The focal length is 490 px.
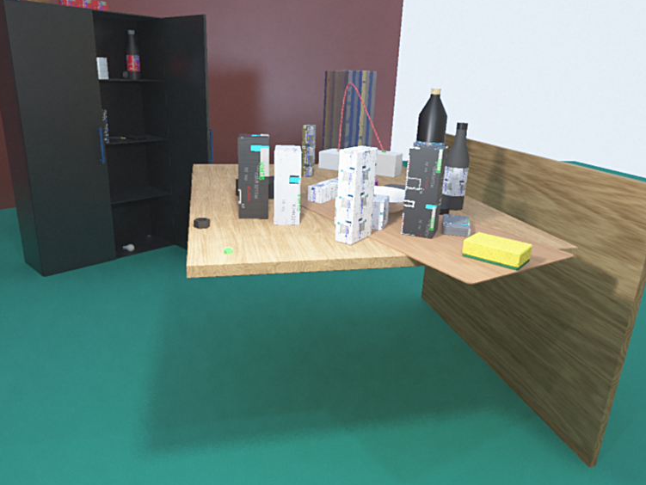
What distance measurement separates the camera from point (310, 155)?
5.421 feet

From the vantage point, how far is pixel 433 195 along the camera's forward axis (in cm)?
103.9

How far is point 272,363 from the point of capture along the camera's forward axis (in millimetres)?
1701

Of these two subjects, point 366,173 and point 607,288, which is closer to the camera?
point 366,173

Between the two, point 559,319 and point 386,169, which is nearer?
point 559,319

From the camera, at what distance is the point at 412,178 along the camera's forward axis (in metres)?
1.046

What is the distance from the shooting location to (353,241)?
1.015 metres

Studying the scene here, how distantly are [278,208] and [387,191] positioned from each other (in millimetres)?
371

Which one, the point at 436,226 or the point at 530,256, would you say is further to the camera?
the point at 436,226

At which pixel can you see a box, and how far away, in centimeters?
(253, 176), 113.3 centimeters

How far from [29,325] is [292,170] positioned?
55.35 inches

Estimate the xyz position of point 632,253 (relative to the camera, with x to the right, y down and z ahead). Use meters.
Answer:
(0.723, 0.025, 1.145)

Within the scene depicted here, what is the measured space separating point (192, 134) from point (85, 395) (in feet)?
4.601

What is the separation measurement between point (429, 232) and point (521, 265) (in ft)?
0.693

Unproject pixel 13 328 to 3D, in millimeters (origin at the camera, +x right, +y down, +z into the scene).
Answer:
(-1183, 327, 1845)

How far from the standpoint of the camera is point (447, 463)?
1.296 metres

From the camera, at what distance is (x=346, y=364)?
171.7cm

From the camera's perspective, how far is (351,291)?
2304mm
